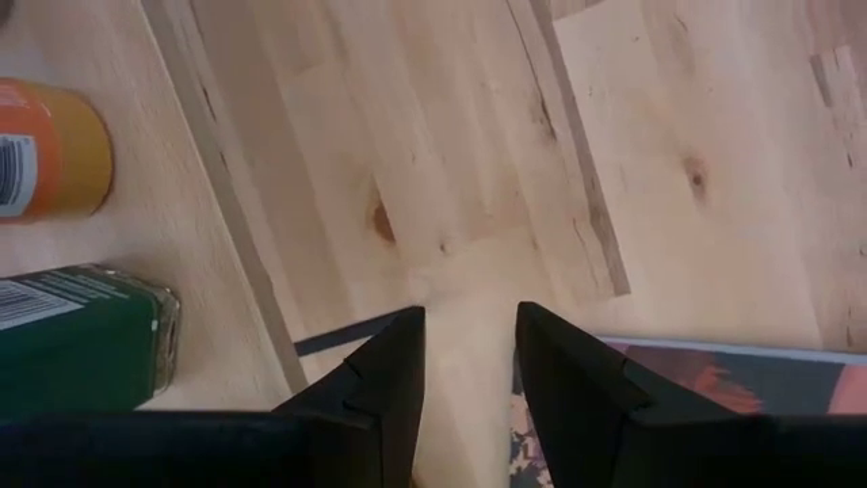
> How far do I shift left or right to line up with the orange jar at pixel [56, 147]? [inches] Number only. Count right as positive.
-5.1
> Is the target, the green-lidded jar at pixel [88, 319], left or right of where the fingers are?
left
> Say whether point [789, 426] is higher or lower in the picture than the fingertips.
lower
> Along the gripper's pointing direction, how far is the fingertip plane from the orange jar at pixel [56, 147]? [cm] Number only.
4.1
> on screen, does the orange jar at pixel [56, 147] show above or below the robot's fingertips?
above
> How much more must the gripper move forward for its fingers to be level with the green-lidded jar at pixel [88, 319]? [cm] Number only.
1.5
